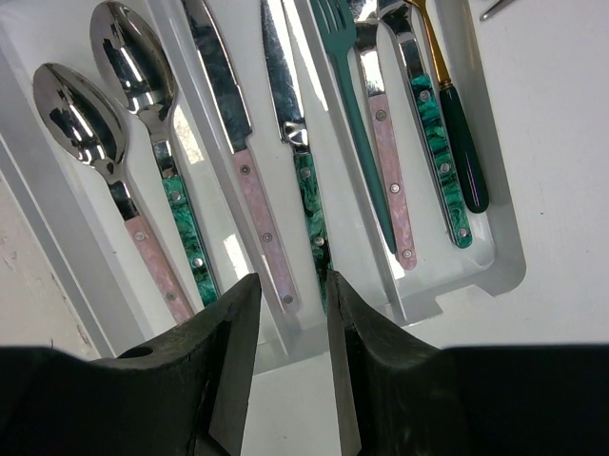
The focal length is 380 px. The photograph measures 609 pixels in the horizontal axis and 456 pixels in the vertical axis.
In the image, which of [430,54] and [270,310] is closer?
[430,54]

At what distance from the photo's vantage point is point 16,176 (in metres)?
0.213

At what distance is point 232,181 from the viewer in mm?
246

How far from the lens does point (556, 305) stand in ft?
0.894

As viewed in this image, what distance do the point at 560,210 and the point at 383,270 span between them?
128 mm

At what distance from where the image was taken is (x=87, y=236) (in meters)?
0.249

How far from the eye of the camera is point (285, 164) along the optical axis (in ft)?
0.805

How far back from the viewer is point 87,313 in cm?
22.9

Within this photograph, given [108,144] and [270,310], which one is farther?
[270,310]

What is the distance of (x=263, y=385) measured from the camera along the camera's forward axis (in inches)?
11.41

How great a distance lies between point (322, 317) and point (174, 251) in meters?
0.113

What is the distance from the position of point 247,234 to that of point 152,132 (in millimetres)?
88

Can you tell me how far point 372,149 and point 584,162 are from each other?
14.3cm

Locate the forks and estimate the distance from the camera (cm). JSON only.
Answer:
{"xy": [381, 115], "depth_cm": 23.0}

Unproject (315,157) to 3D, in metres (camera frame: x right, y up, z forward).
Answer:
(0.006, 0.048, 0.244)

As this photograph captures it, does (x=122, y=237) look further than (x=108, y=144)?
Yes

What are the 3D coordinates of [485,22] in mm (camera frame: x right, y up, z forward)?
(110, 128, 227)

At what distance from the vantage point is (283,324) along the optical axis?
0.886 ft
